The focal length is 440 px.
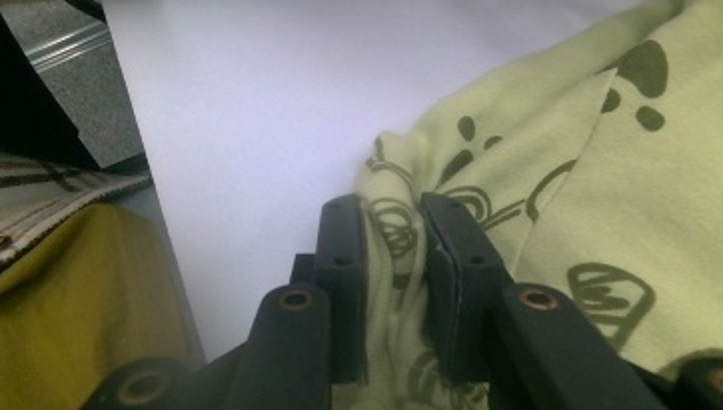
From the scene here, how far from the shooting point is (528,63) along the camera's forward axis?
4.76 inches

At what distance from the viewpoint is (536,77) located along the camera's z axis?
0.117 metres

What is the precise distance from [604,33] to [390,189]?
0.080m

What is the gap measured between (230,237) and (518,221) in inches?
3.08

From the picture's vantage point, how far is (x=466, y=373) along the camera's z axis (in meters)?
0.079

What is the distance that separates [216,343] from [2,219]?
0.584ft

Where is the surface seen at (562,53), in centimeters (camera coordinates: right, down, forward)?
(5.6, -4.2, 12.1)

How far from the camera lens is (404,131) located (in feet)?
0.410

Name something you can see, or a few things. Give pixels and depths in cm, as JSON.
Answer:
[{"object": "cloth", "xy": [666, 195], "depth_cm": 8.6}]

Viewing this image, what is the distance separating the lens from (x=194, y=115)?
0.142m

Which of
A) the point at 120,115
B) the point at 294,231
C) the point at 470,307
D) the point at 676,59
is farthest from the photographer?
the point at 120,115

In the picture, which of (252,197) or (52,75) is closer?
(252,197)

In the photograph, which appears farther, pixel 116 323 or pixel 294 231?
pixel 116 323

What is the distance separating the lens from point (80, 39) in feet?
3.246

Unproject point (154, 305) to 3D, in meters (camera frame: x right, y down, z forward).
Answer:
(-0.101, 0.049, 0.209)

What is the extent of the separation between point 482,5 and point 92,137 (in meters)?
0.956

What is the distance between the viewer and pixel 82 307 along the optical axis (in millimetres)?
197

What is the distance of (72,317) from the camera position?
19.4 cm
